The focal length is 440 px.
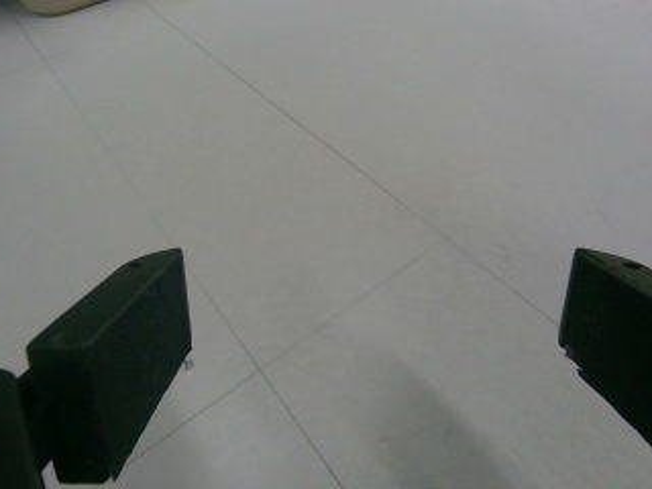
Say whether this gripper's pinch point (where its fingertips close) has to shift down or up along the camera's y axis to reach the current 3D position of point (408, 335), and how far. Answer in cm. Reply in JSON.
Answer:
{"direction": "down", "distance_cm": 2.7}

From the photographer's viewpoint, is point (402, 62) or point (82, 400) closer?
point (82, 400)

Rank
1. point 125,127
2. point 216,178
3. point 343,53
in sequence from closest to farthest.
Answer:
point 216,178 < point 125,127 < point 343,53

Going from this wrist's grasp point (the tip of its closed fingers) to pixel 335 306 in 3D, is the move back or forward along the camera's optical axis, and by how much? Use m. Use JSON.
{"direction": "forward", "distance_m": 0.060}

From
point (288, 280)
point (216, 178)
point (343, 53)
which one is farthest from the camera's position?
point (343, 53)

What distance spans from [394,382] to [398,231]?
0.068 metres

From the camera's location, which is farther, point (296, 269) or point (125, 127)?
point (125, 127)

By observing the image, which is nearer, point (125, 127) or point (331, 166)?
point (331, 166)

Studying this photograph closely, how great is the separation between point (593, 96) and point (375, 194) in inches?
5.55

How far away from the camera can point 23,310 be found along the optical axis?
0.185m

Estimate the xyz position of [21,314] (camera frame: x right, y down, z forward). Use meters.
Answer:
(-0.126, 0.029, 0.184)

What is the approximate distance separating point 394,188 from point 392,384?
9.5 centimetres

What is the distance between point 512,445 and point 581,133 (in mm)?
164

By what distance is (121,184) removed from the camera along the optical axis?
22.8cm

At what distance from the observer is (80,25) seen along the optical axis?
0.348 meters

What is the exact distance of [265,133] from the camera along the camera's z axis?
244mm

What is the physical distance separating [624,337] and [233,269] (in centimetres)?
14.4

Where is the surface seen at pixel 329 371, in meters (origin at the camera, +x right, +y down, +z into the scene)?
(0.001, 0.045, 0.156)

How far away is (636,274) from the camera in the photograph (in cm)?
8.0

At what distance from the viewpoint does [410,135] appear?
23.2cm

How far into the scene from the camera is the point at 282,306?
0.175 metres

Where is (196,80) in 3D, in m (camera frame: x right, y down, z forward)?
(-0.083, -0.105, 0.284)

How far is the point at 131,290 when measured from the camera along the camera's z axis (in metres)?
0.076

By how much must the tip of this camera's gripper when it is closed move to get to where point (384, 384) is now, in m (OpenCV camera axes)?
(0.009, 0.042, 0.039)

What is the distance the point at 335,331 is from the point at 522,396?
0.067 meters

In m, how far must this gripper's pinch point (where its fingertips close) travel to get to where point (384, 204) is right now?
0.096

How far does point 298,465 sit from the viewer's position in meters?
0.138
